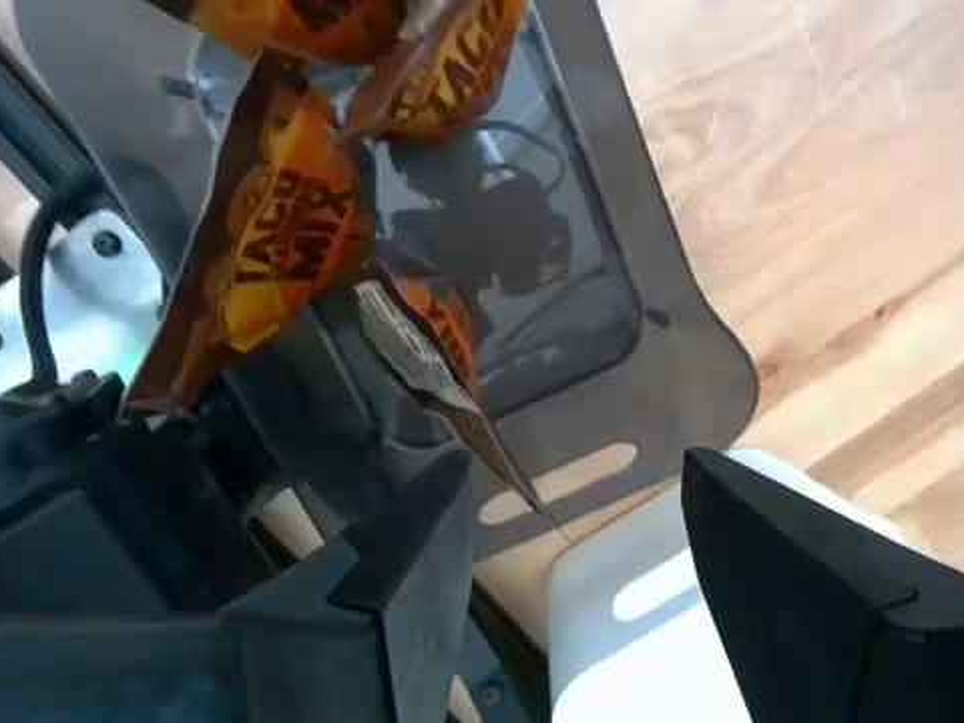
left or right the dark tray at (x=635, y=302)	right
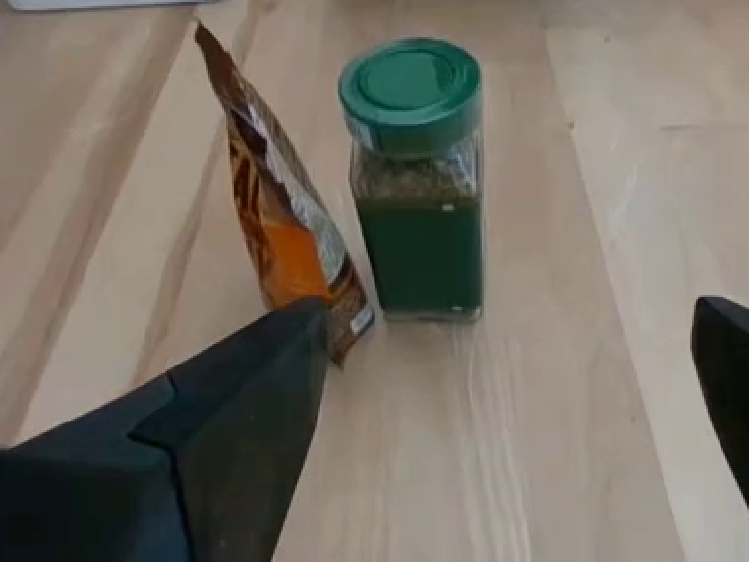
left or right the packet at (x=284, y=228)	left
